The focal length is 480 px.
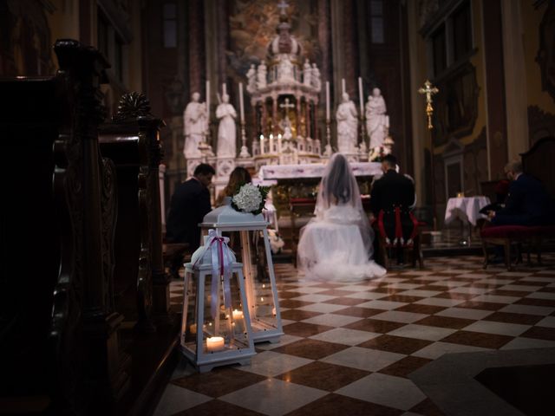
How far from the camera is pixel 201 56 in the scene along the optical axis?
51.6 feet

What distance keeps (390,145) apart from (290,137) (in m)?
2.51

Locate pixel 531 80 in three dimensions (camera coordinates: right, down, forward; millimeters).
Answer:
(5258, -2652, 9961)

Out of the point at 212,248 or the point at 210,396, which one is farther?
the point at 212,248

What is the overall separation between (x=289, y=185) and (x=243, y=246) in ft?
17.4

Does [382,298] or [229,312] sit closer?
[229,312]

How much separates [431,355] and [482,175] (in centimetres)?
1019

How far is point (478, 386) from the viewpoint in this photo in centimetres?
215

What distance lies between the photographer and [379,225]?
252 inches

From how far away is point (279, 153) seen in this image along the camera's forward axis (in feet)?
41.2

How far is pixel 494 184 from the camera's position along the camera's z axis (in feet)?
30.1

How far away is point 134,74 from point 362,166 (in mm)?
9758

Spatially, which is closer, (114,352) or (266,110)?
(114,352)

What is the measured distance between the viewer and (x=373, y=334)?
10.4 ft

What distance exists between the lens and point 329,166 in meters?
5.95

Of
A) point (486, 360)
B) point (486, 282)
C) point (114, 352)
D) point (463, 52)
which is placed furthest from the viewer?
point (463, 52)

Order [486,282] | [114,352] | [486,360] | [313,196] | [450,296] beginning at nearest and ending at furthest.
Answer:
[114,352] < [486,360] < [450,296] < [486,282] < [313,196]

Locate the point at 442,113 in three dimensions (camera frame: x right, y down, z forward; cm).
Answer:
(490, -282, 1426)

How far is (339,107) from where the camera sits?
14.7 m

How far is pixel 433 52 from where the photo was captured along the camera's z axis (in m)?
15.2

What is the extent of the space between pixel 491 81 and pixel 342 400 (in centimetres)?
1098

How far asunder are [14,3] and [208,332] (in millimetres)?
7165

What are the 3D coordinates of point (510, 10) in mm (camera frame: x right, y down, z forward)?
(5065, -4292, 10453)
